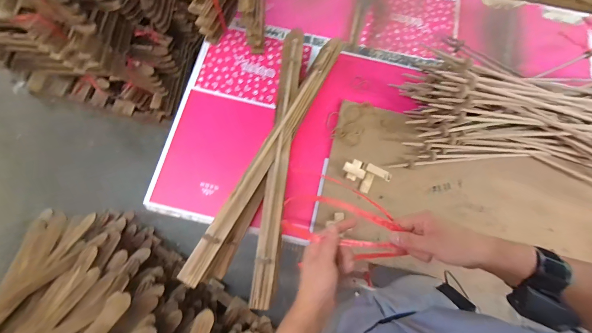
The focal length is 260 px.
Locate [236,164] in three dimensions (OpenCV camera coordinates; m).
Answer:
(-0.237, -0.010, 1.030)

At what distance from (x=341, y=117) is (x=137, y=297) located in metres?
0.89

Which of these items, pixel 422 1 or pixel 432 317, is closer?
pixel 432 317

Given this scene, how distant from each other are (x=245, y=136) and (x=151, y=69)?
0.48 meters

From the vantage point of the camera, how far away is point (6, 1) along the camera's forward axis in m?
0.65

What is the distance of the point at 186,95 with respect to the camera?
868 mm

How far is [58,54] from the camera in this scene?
0.95 meters

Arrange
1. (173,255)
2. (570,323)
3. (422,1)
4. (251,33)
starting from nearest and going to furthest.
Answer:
1. (570,323)
2. (251,33)
3. (422,1)
4. (173,255)

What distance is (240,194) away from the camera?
627mm

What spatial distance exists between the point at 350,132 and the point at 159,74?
86.6cm

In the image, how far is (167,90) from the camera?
3.818 feet

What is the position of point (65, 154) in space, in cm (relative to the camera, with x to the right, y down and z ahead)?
(-125.2, -6.4, 140.4)

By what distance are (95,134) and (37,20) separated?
723 mm

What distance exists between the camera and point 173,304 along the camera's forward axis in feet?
2.90

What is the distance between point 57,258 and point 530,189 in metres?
1.59

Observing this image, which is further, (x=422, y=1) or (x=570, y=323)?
(x=422, y=1)

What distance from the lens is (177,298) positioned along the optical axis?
96.0cm

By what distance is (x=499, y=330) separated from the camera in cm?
31.2

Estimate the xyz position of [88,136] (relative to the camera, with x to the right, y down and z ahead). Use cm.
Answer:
(-117.7, -16.8, 146.7)

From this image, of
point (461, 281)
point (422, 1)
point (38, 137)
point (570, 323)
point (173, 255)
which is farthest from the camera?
point (38, 137)

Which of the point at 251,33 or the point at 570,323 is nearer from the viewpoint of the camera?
the point at 570,323

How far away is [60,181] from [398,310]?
174.9 centimetres

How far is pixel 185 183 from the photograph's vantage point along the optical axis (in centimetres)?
88.7
